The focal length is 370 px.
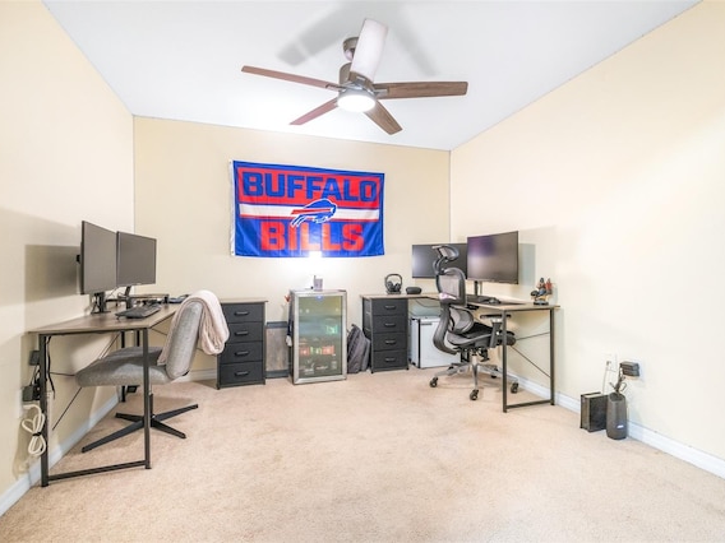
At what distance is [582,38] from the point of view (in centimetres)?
243

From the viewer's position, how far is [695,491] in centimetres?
184

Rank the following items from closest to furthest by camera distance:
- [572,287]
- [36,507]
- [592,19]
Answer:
[36,507], [592,19], [572,287]

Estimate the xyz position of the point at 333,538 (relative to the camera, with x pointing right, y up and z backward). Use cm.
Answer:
(-12, -115, -159)

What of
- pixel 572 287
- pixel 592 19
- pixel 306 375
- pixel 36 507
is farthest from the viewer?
pixel 306 375

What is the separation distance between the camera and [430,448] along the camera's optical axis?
2365 mm

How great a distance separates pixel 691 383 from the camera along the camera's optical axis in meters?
2.13

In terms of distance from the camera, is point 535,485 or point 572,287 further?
point 572,287

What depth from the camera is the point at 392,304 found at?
4224 millimetres

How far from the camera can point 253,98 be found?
3.38 metres

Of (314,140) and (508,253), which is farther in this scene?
(314,140)

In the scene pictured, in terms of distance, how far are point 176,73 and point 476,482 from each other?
3547 mm

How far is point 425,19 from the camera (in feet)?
7.42

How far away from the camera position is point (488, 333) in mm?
3406

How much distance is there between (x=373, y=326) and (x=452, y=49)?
2755mm

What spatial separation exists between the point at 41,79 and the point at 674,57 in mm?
3757

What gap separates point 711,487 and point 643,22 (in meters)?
2.72

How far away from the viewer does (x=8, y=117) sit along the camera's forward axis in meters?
1.90

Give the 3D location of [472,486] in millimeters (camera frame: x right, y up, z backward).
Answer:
(583, -1132, -1930)

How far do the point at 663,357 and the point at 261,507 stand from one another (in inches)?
99.4

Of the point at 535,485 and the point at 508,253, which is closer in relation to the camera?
the point at 535,485

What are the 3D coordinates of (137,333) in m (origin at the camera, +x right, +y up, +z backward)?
(-2.08, -0.57, -3.51)

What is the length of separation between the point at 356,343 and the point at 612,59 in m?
3.40
